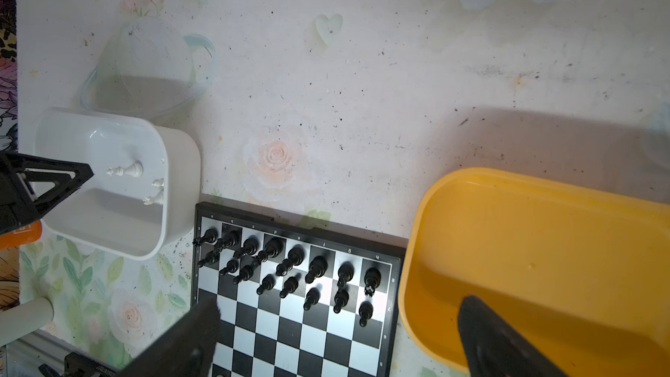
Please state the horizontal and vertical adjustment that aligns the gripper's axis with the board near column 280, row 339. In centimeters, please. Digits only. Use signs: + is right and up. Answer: [-7.3, -24.0]
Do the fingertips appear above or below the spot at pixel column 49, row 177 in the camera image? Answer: below
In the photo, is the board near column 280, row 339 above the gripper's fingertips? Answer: no
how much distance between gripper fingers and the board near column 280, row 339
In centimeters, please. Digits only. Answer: 28.4
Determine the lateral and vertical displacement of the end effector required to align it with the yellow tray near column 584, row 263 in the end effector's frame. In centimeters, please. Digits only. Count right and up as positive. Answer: [23.5, -9.6]
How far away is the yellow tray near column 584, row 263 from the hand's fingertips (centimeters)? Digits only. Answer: 27.7
